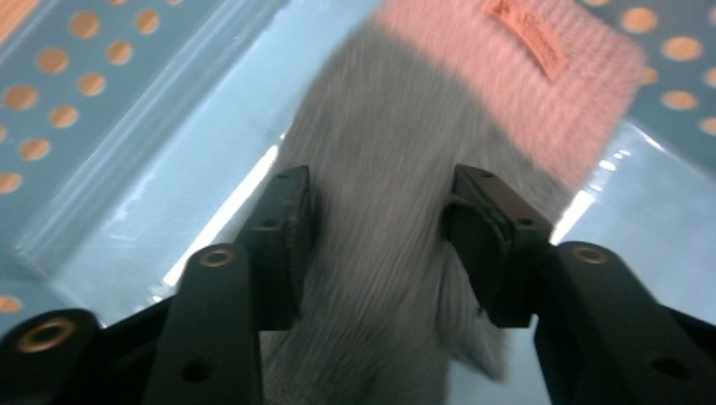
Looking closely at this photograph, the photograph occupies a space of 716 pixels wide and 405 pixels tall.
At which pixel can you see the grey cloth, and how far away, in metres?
(380, 152), 0.127 metres

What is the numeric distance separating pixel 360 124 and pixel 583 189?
0.093 meters

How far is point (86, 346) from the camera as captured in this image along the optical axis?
0.054 meters

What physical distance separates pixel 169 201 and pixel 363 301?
0.298 ft

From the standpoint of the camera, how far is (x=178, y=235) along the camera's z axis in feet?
0.479

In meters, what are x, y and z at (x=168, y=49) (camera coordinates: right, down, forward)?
(-0.074, -0.060, 0.142)

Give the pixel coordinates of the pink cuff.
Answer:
(514, 76)

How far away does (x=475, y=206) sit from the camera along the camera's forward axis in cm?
9.3

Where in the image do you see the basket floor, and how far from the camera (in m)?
[171, 210], 0.147 m

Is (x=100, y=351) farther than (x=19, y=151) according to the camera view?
No

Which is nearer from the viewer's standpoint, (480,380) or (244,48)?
(480,380)

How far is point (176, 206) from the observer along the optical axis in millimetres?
148

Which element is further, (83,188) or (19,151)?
(83,188)

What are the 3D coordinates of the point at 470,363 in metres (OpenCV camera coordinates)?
(0.039, 0.057, 0.128)

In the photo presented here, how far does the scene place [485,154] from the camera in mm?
131

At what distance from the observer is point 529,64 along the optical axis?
14.2 cm

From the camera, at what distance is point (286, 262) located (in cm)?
7.8

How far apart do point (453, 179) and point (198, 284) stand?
0.085 metres

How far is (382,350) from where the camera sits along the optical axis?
0.117m

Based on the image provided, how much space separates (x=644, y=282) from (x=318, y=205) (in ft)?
0.425
